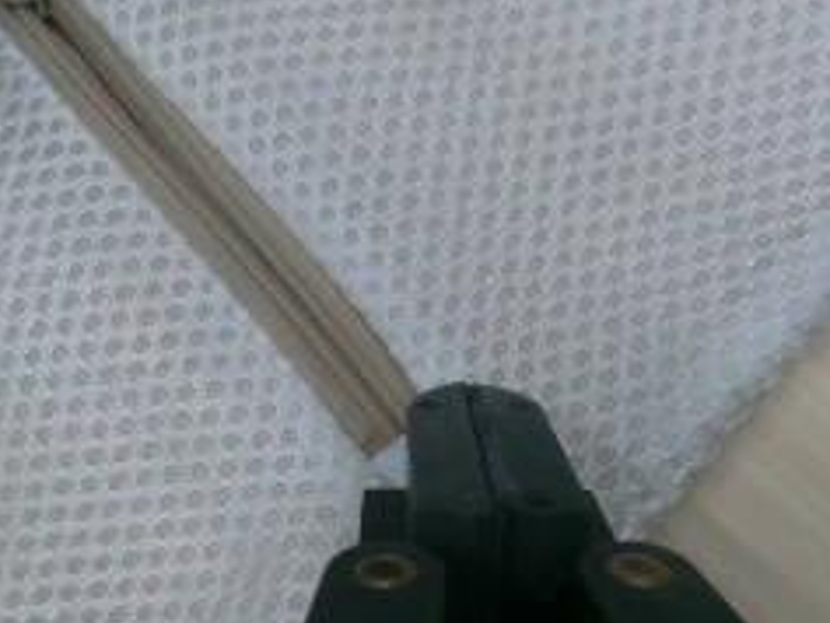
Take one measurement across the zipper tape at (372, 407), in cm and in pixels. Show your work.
True size ~ 1.3 cm
Edges: (171, 220), (229, 170)
Size in pixels = sqrt((229 - 171)**2 + (220 - 170)**2) = 77 px
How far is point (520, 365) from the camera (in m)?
0.101
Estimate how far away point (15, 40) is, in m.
0.140
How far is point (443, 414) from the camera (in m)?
0.088
